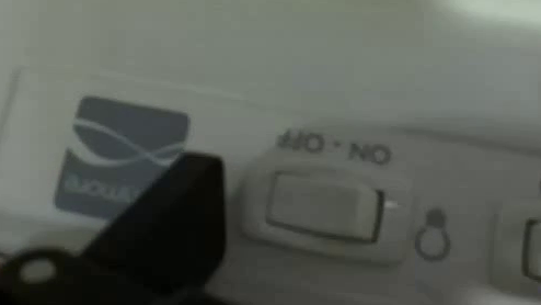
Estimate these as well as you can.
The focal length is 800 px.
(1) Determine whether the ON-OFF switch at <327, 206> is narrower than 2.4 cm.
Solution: Yes.
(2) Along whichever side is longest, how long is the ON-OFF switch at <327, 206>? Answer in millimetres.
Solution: 20 mm.
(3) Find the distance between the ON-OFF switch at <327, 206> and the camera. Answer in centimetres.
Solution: 14.6 cm.
